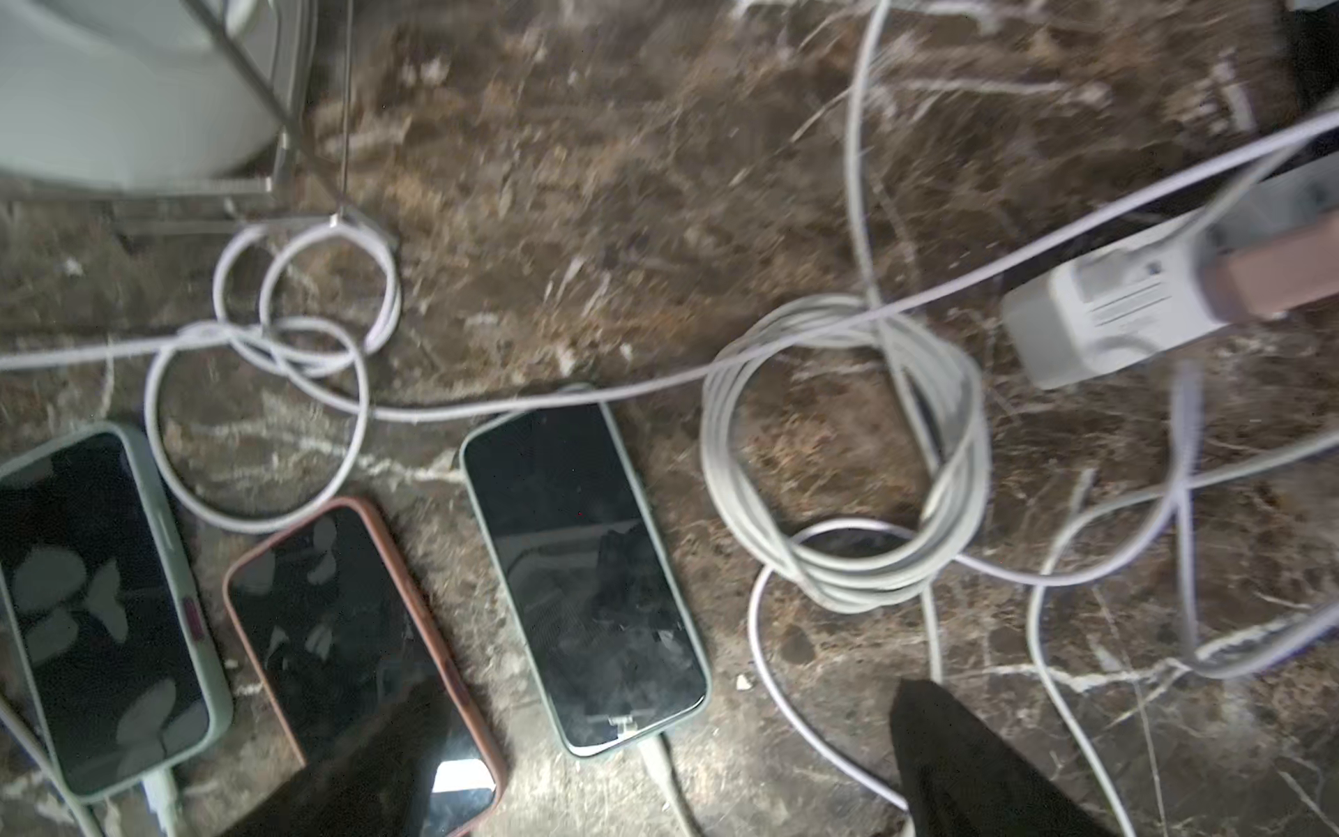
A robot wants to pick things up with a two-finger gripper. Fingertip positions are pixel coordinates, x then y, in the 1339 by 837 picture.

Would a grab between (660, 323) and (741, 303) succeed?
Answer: No

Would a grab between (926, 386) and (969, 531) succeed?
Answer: No

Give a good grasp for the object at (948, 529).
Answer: [[881, 468], [991, 552]]

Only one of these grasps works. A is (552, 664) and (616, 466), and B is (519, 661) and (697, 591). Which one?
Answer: B

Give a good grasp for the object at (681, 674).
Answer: [[492, 588], [677, 538]]

